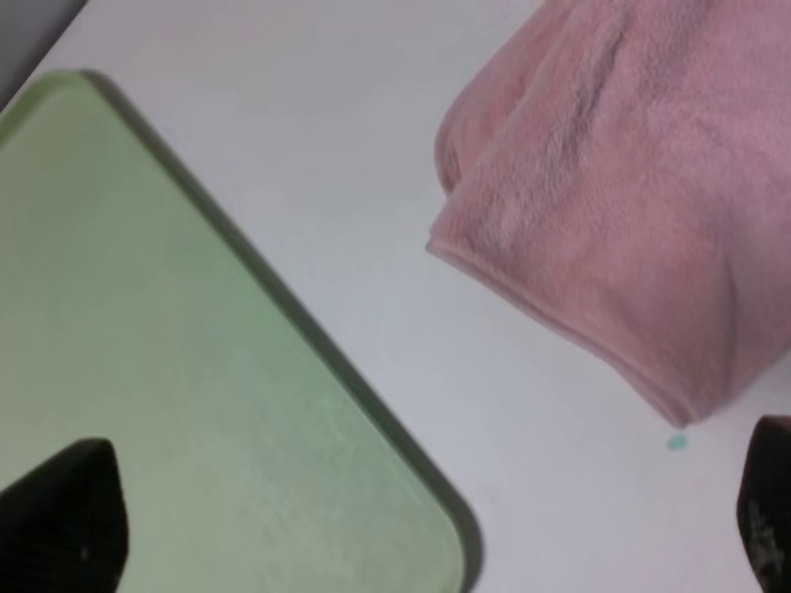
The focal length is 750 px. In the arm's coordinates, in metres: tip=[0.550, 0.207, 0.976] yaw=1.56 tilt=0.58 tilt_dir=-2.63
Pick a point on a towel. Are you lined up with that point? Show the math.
Towel: at (613, 155)
Going straight down, the gripper lands at: (567, 408)
Error right in the image: about 0.025 m
Error up in the image: about 0.111 m
Image right, in the arm's axes = (cos(yaw), sin(yaw)) = (cos(1.56), sin(1.56)) = (0.011, 1.000)
Image up, in the arm's axes = (-sin(yaw), cos(yaw)) = (-1.000, 0.011)
Move = error right * image right + error up * image up = 0.025 * (0.011, 1.000) + 0.111 * (-1.000, 0.011) = (-0.111, 0.026) m
Goal = tip + move = (0.550, 0.207) + (-0.111, 0.026) = (0.439, 0.233) m
Length of the move = sqrt((-0.111)^2 + 0.026^2) = 0.114 m
Lined up (within 0.02 m)? 0.114 >= 0.02, so no
